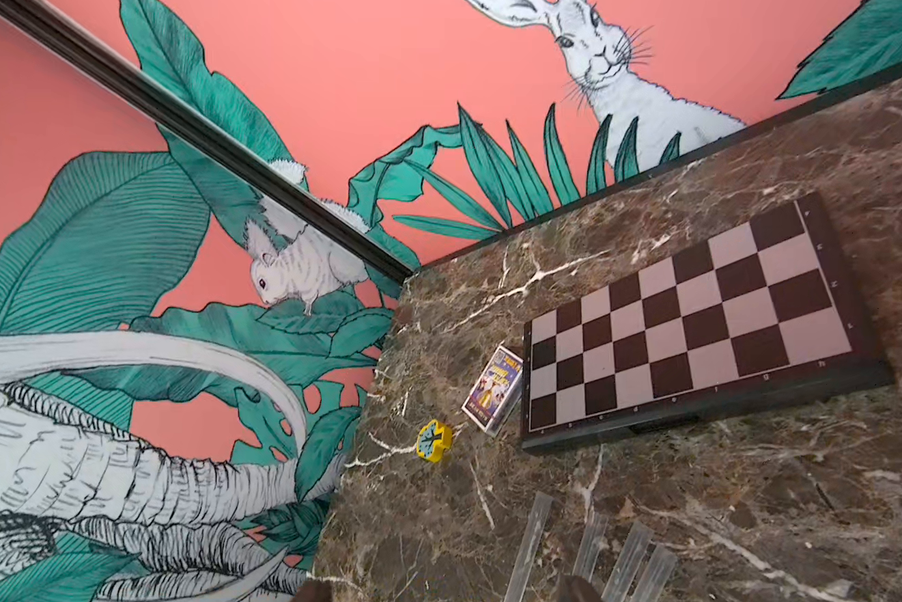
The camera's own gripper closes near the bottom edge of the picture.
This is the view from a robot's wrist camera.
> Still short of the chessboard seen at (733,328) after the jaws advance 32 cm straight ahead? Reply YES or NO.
NO
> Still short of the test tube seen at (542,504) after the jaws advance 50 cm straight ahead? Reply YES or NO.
NO
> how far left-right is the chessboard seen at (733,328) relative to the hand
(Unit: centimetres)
Right by 22.5 cm
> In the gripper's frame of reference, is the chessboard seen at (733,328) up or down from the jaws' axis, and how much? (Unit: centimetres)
Down by 6.9 cm
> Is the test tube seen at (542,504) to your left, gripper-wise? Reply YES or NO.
NO
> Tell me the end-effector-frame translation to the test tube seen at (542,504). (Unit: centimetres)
Right by 9.8 cm, down by 24.9 cm, forward by 26.3 cm
